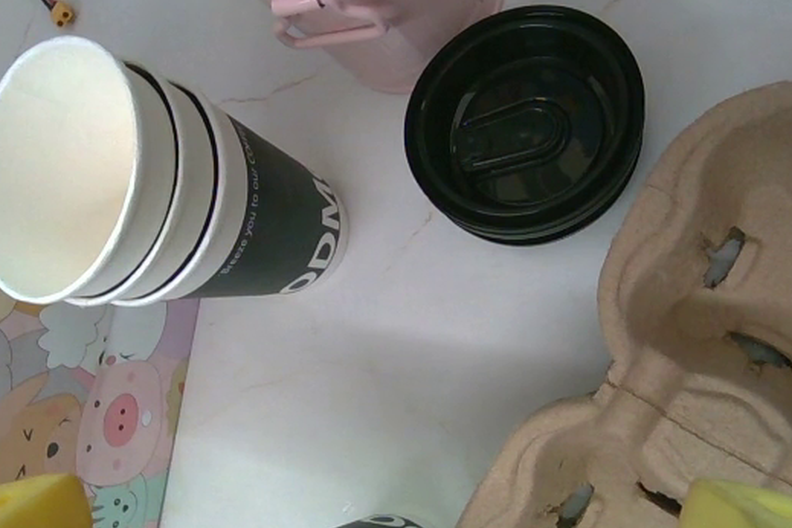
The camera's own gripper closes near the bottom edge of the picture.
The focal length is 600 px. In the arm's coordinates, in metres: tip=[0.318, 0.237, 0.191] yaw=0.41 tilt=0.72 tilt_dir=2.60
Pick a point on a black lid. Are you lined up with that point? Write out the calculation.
Black lid: at (524, 132)
Going straight down, the gripper lands at: (544, 426)
Error right in the image: about -0.011 m
Error up in the image: about 0.113 m
Image right, in the arm's axes = (cos(yaw), sin(yaw)) = (cos(0.41), sin(0.41)) = (0.917, 0.399)
Image up, in the arm's axes = (-sin(yaw), cos(yaw)) = (-0.399, 0.917)
Move = error right * image right + error up * image up = -0.011 * (0.917, 0.399) + 0.113 * (-0.399, 0.917) = (-0.055, 0.099) m
New position = tip + move = (0.318, 0.237) + (-0.055, 0.099) = (0.263, 0.336) m
Length of the move = sqrt((-0.055)^2 + 0.099^2) = 0.113 m
Lined up (within 0.02 m)? 0.113 >= 0.02, so no
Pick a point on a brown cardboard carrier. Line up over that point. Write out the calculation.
Brown cardboard carrier: at (734, 383)
Going straight down, the gripper lands at: (544, 426)
Error right in the image: about 0.056 m
Error up in the image: about 0.015 m
Image right, in the arm's axes = (cos(yaw), sin(yaw)) = (cos(0.41), sin(0.41)) = (0.917, 0.399)
Image up, in the arm's axes = (-sin(yaw), cos(yaw)) = (-0.399, 0.917)
Move = error right * image right + error up * image up = 0.056 * (0.917, 0.399) + 0.015 * (-0.399, 0.917) = (0.045, 0.036) m
New position = tip + move = (0.318, 0.237) + (0.045, 0.036) = (0.363, 0.273) m
Length of the move = sqrt(0.045^2 + 0.036^2) = 0.058 m
Already lined up (within 0.02 m)? 0.058 >= 0.02, so no
